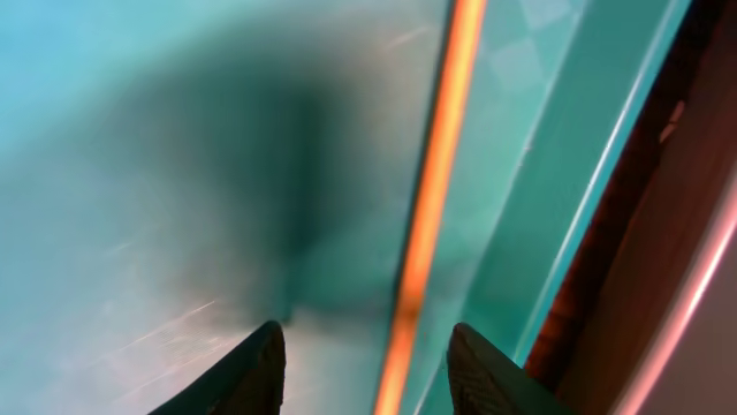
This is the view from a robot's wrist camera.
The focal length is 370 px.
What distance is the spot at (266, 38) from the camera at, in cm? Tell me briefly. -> 8.9 centimetres, roughly.
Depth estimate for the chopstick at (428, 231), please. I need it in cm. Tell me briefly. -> Close to 10.4 centimetres.
